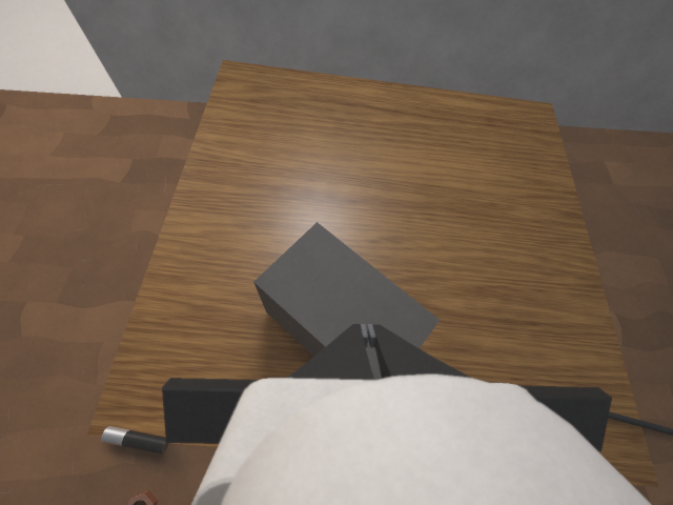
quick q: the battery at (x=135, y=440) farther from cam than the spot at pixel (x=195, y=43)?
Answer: no
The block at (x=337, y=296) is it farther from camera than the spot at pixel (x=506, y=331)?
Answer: no
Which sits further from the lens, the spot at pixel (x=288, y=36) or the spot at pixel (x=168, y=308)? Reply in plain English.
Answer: I think the spot at pixel (x=288, y=36).
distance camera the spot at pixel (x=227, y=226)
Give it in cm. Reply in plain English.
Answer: It's roughly 32.3 cm from the lens.
